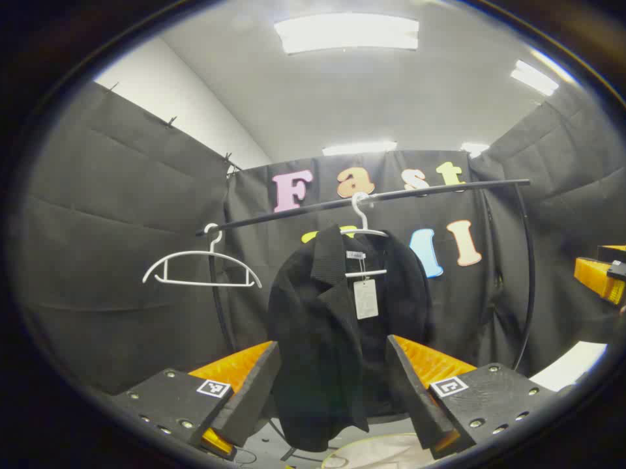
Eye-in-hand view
measured depth of the paper tag at pixel (x=365, y=298) (inches) = 17.7
the rail at pixel (x=371, y=197) depth (from camera) (inches) = 18.8
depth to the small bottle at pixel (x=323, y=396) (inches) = Small bottle not visible.
the point at (x=188, y=240) camera range (inches) = 41.1
